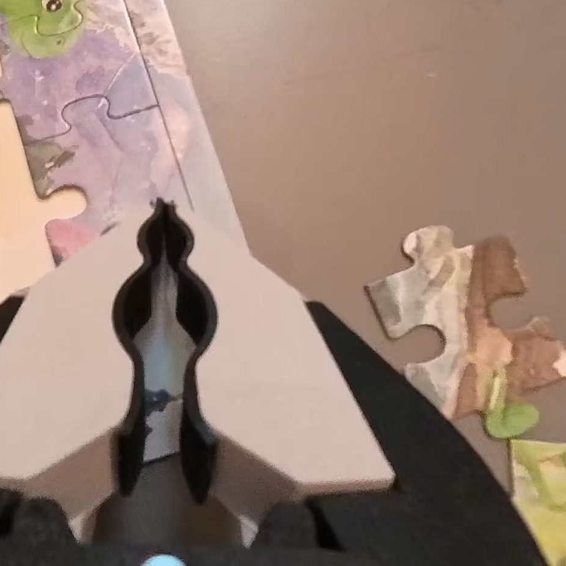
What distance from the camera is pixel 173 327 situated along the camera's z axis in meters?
0.149

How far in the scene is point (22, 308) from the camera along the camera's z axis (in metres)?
0.084

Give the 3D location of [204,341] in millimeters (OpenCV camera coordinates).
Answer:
(-16, 11, 94)

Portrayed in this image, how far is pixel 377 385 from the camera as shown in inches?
3.32

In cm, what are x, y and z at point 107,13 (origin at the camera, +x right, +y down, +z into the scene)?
(-6.1, -9.4, 15.5)

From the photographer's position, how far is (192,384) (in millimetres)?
78

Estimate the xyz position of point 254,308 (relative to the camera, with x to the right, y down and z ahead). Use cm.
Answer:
(-0.6, 0.5, 9.5)

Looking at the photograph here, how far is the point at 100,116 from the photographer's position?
0.150 metres

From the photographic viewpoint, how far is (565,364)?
0.565ft

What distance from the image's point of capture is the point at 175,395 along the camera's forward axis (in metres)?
0.147

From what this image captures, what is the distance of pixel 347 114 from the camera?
0.168 m

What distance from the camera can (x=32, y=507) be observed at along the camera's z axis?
5.6cm

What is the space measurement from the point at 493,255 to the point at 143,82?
12.5 cm
